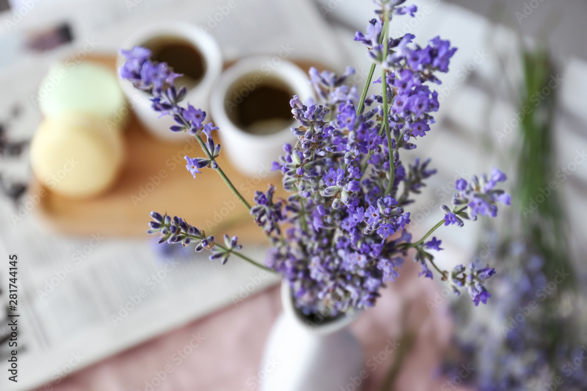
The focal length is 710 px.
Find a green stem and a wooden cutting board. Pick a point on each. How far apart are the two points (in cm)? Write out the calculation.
Green stem: at (386, 115), depth ≈ 32.2 cm
Wooden cutting board: at (158, 191), depth ≈ 56.1 cm
Gap across the image ≈ 15.2 cm
Depth gap = 56.1 - 32.2 = 23.9 cm
Total distance = √(gap across the image² + depth gap²) = √(15.2² + 23.9²) = 28.3 cm
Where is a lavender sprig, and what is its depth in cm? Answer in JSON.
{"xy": [169, 102], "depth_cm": 32.8}
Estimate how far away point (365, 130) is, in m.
0.333
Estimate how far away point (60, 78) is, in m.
0.546
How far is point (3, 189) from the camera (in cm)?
57.1
